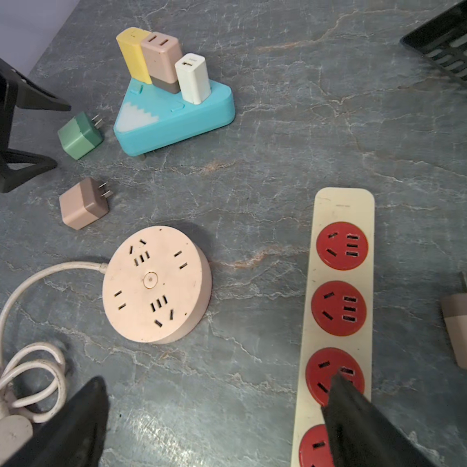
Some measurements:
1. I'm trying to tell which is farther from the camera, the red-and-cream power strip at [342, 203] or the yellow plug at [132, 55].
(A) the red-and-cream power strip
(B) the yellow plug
B
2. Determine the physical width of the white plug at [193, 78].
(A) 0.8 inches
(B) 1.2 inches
B
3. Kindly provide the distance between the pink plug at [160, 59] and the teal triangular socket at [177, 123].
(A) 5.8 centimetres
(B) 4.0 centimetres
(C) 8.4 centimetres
A
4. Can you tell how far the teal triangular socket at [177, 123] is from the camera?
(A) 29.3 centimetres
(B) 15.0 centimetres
A
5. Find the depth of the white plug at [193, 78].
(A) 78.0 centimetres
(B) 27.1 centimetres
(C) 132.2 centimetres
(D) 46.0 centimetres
B
